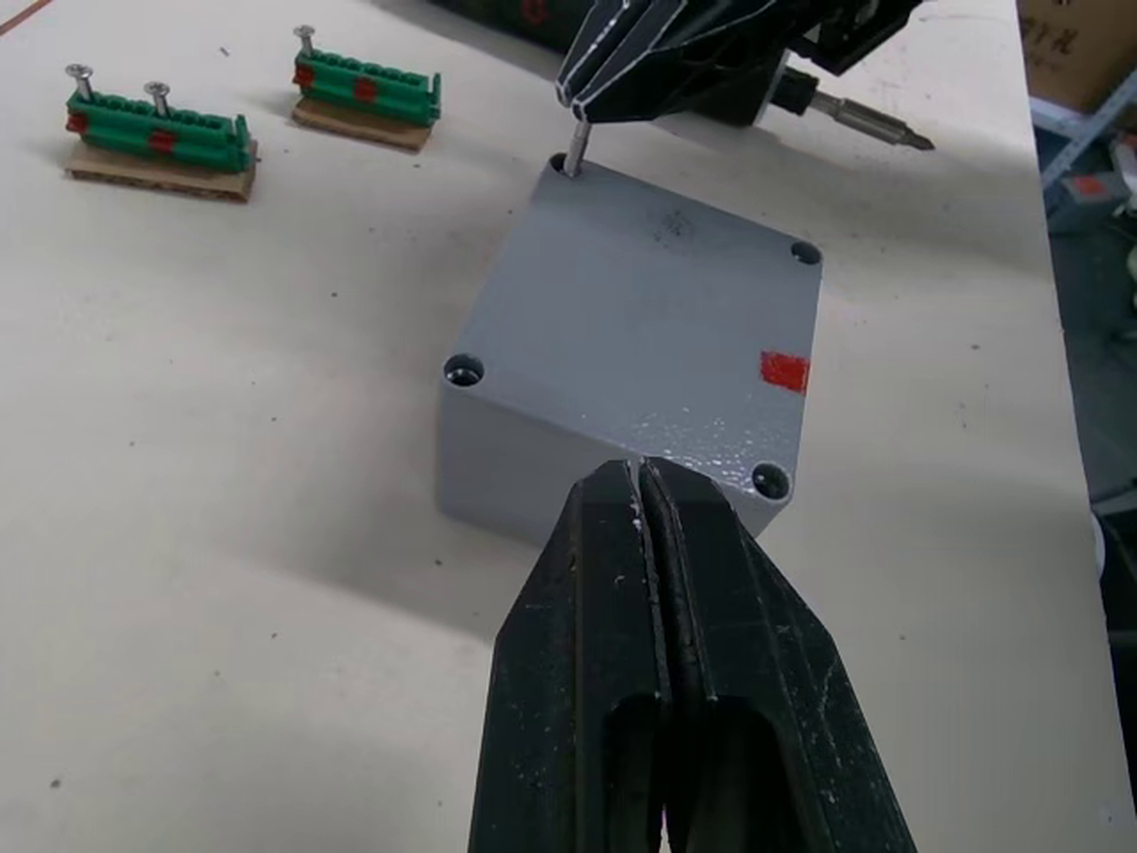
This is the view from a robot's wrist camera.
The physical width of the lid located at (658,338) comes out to 0.069m.
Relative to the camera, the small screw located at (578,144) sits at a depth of 0.157m.
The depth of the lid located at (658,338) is 0.143m.
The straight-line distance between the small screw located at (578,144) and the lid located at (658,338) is 0.051m.
